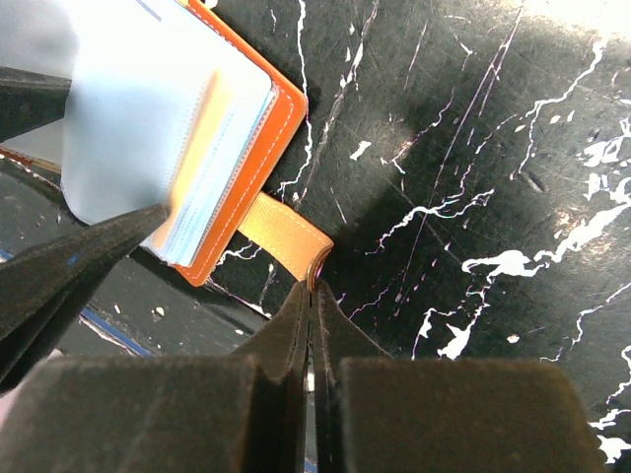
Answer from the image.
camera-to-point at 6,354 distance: 4.2 inches
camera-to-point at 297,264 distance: 6.2 inches
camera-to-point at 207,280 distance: 7.3 inches
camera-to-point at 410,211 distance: 5.3 inches
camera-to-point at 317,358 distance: 3.1 inches
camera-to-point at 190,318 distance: 8.3 inches
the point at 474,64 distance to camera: 4.3 inches
